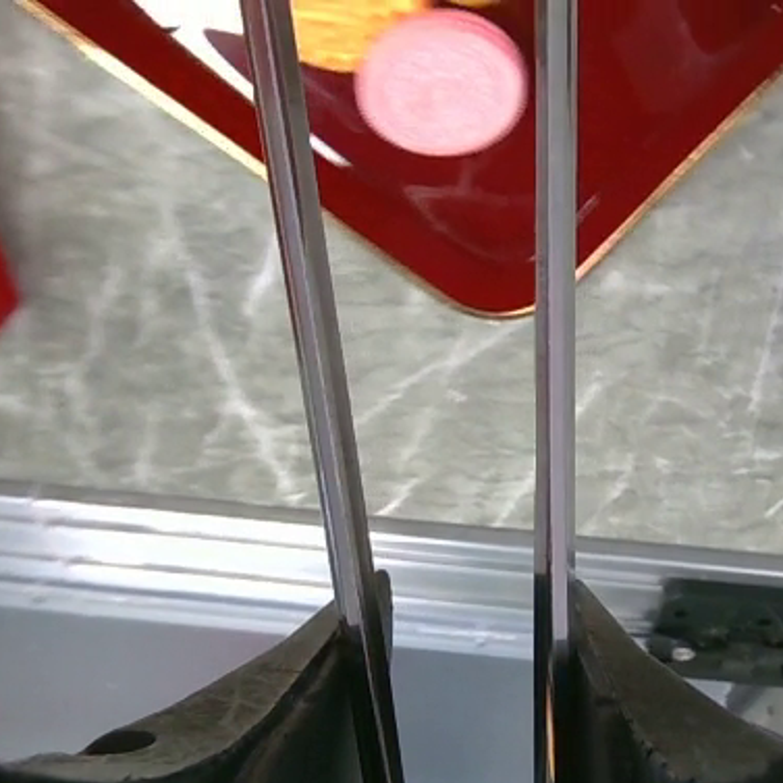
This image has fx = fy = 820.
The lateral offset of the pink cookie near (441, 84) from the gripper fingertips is 1.2 centimetres to the left.
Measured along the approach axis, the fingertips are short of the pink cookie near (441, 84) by 14.3 centimetres.
